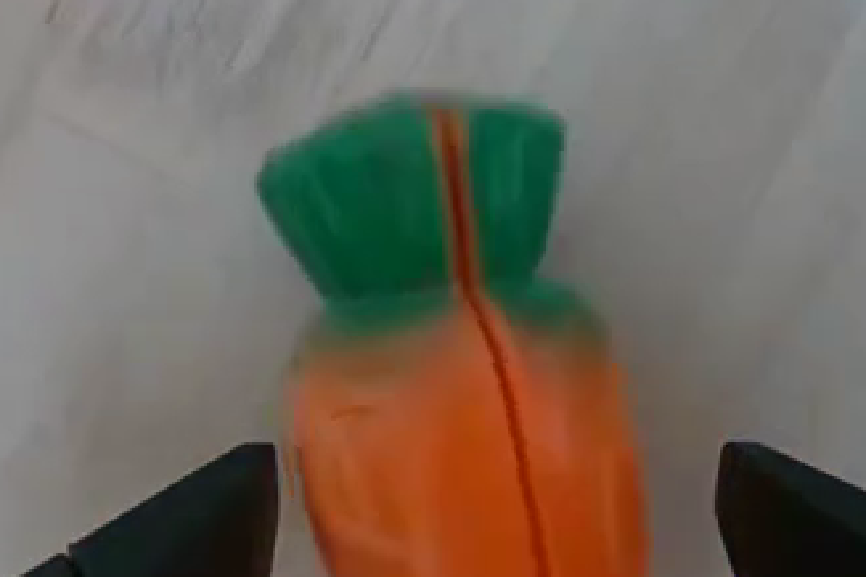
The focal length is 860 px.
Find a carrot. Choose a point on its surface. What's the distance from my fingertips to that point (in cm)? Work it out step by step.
Where the fingertips would meet: pixel (508, 489), depth ≈ 11.0 cm
Carrot: pixel (475, 528), depth ≈ 9.0 cm
Forward = object depth - fingertip depth = 9.0 - 11.0 = -2.0 cm
Right of the fingertips ≈ -0.5 cm
Down from the fingertips ≈ 0.1 cm
Straight-line distance = √(forward² + right² + down²) = √((-2.0)² + (-0.5)² + 0.1²) = 2.1 cm
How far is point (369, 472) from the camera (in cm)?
9.4
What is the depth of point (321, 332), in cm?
10.3
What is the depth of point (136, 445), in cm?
11.8
